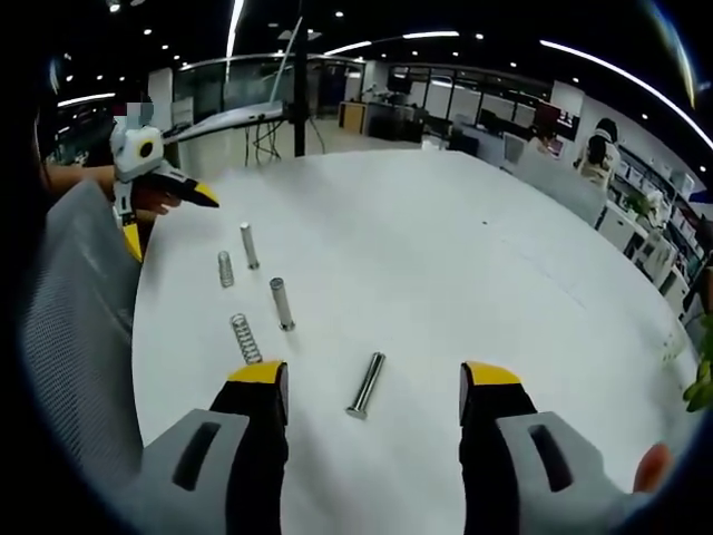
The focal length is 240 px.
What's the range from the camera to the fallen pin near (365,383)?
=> around 169 mm
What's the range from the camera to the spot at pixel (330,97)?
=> around 4513 mm
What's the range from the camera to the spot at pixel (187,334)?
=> around 180 mm
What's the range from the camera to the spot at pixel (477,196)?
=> around 537 mm
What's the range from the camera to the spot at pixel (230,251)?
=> around 285 mm
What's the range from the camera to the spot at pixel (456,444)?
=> around 135 mm
